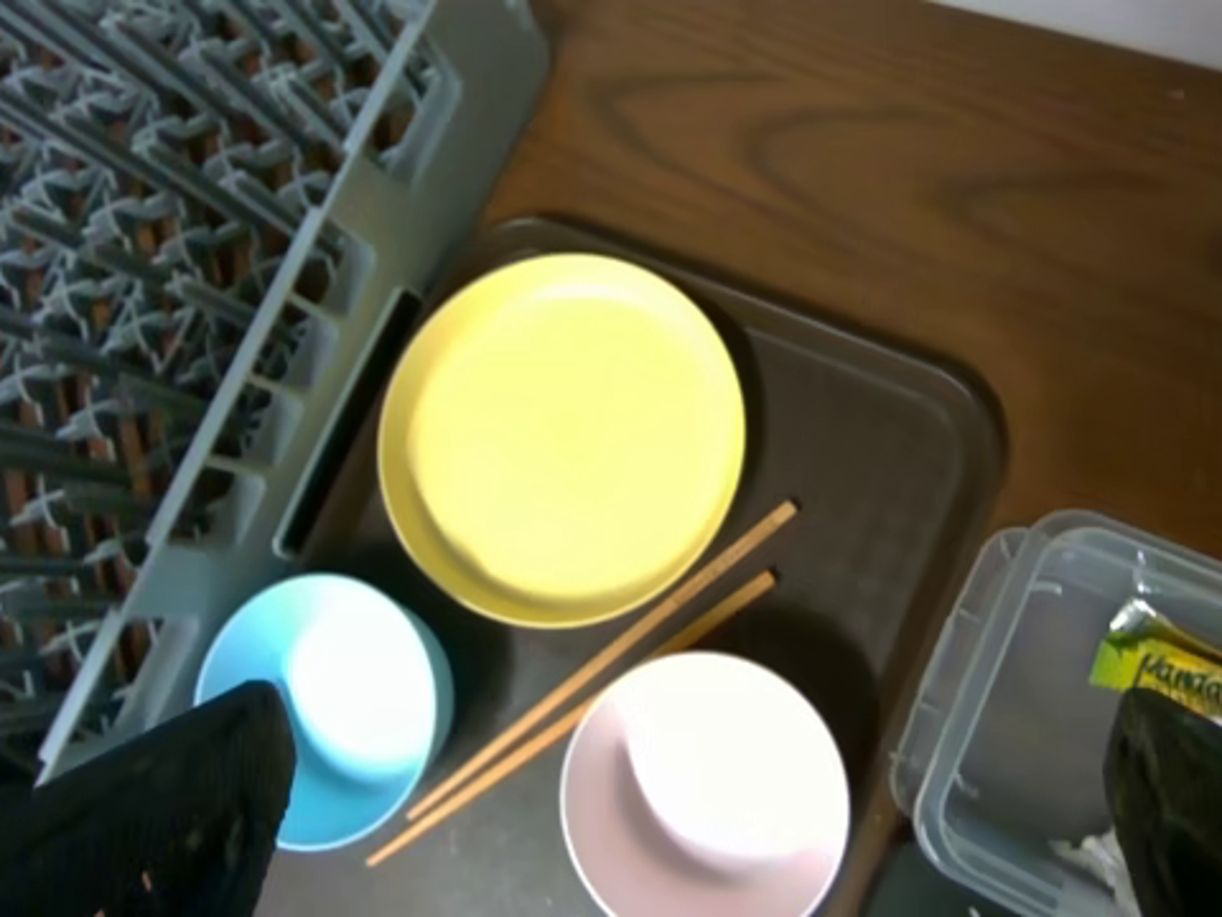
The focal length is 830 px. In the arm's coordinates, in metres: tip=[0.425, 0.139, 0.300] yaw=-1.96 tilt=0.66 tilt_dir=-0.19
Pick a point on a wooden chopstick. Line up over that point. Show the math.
Wooden chopstick: pixel (698, 632)
Where the gripper would land: (786, 665)
Error right in the image ≈ -0.042 m
Error up in the image ≈ 0.014 m
Image right, in the arm's axes = (cos(yaw), sin(yaw)) = (cos(-1.96), sin(-1.96)) = (-0.379, -0.925)
Image up, in the arm's axes = (-sin(yaw), cos(yaw)) = (0.925, -0.379)
Move = error right × image right + error up × image up = -0.042 × (-0.379, -0.925) + 0.014 × (0.925, -0.379) = (0.029, 0.034) m
New position = tip + move = (0.425, 0.139) + (0.029, 0.034) = (0.454, 0.173) m
Distance to move = √(0.029² + 0.034²) = 0.045 m
Already lined up (within 0.02 m)? 0.045 ≥ 0.02, so no
